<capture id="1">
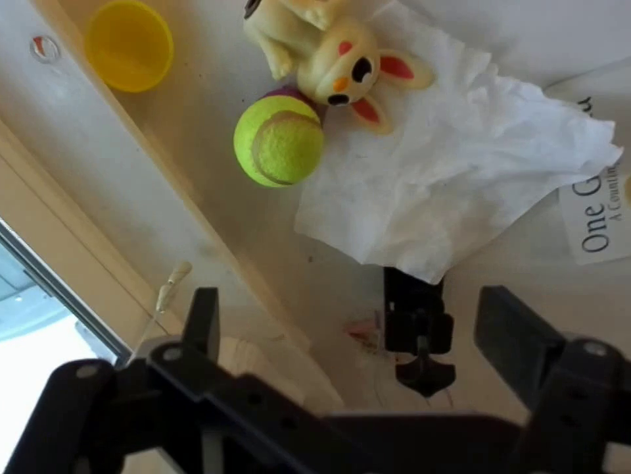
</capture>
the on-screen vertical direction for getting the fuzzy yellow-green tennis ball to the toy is up
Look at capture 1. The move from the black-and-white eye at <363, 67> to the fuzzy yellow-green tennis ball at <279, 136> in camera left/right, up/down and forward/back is 5.5 cm to the left, 4.4 cm down and 0.1 cm back.
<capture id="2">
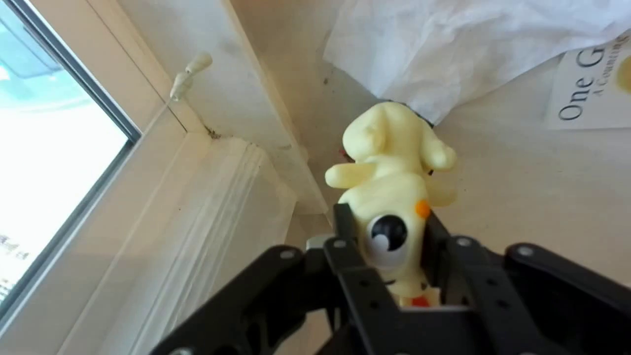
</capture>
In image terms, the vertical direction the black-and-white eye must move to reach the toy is up.
